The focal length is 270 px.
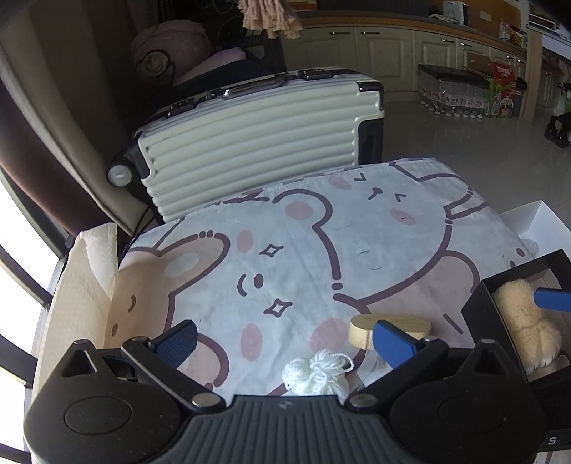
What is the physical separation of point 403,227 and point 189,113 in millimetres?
411

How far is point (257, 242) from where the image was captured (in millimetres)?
421

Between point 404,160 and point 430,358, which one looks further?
point 404,160

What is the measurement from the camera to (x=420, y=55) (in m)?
0.99

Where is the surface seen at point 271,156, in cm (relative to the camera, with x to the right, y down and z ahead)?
(-2.3, -19.0, 46.2)

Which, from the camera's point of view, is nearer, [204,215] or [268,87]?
[268,87]

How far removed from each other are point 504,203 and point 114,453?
965 mm

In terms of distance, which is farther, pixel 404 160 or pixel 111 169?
pixel 404 160

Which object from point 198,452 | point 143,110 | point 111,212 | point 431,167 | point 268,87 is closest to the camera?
point 198,452

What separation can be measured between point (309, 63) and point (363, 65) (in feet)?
0.93

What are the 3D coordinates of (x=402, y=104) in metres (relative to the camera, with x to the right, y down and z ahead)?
(0.650, -0.864, 1.183)

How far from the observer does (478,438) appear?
3.7 centimetres

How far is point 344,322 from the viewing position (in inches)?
12.18

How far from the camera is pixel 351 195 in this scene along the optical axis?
456 millimetres

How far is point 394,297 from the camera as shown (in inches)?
12.53

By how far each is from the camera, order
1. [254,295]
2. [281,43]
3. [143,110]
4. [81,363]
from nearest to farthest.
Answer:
[81,363]
[254,295]
[143,110]
[281,43]

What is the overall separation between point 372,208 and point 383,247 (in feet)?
0.30

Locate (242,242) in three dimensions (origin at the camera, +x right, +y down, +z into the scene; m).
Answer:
(-0.068, -0.029, 0.428)

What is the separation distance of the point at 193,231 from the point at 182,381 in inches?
16.69

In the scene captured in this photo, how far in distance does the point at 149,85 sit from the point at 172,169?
0.32 meters

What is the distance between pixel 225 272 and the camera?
1.290 feet

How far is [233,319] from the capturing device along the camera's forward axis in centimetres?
34.1

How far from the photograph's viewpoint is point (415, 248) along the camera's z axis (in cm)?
36.1
